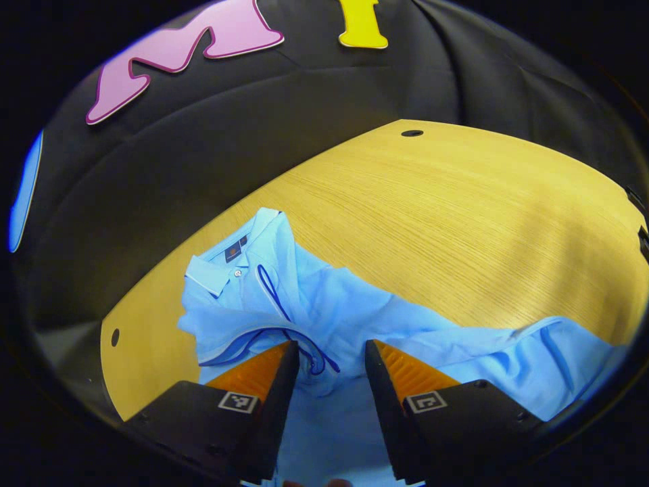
<question>Let me check the distance from the light blue shirt at (374, 325) to point (181, 111). [millimetres]</question>
<answer>395 mm.</answer>
<question>Estimate the distance from the camera to the light blue shirt at (374, 325). [millimetres]</question>
<answer>143 mm.</answer>
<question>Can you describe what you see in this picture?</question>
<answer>I see a light blue collared shirt lying on a wooden table in front of my two gripper fingers, with a black backdrop carrying colourful letters behind it.</answer>
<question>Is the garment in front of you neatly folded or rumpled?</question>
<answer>It is rumpled, with loose creases and bunched fabric.</answer>
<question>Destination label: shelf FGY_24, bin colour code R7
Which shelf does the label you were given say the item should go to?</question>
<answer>The label says it should go to shelf FGY_24.</answer>
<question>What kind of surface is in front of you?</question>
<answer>It is a light wood-grain tabletop.</answer>
